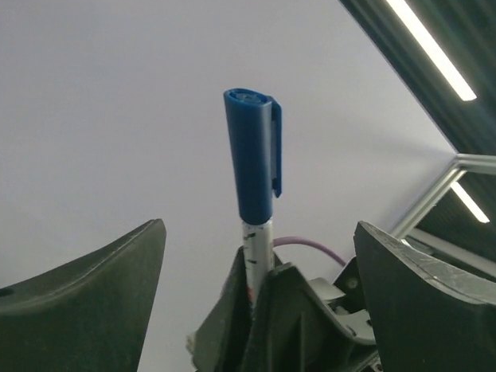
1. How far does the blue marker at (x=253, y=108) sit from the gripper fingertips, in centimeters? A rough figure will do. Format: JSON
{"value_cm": 7}
